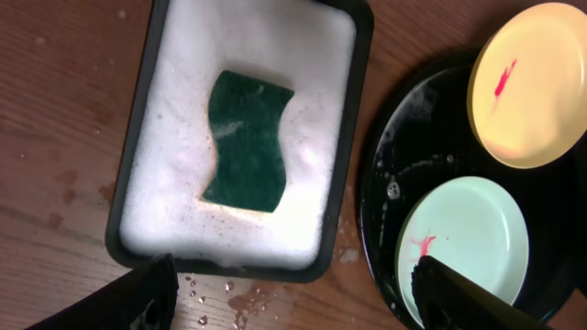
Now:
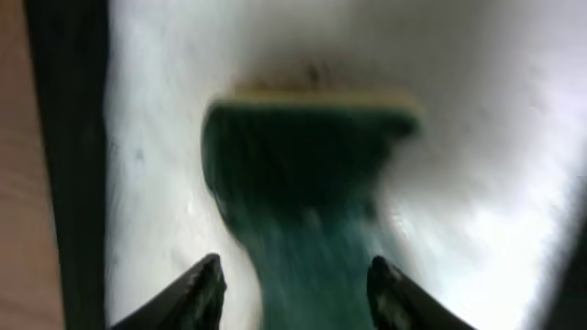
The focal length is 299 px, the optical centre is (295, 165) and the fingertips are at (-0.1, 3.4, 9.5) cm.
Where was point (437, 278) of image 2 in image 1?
[290, 175]
